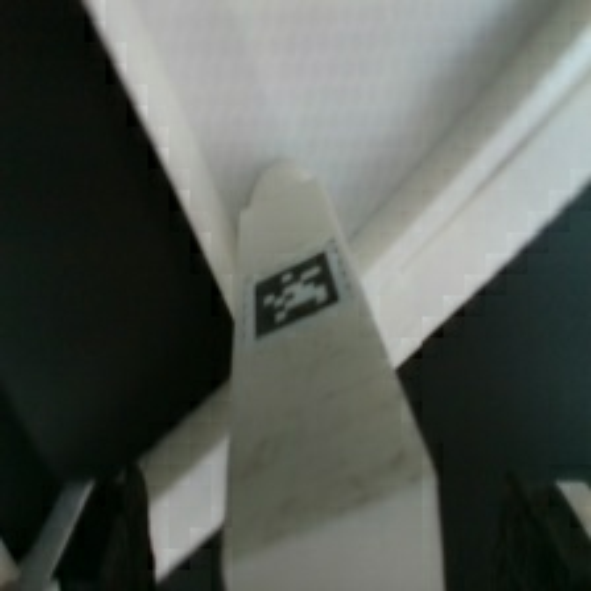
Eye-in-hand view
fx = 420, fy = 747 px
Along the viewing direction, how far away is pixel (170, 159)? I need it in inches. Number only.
5.9
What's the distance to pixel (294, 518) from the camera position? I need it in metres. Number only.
0.062
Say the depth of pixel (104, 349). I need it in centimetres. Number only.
19.3
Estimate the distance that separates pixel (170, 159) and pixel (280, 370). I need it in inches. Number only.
3.3
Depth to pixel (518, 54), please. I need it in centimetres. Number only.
17.8
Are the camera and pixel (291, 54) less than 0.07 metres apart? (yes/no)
no
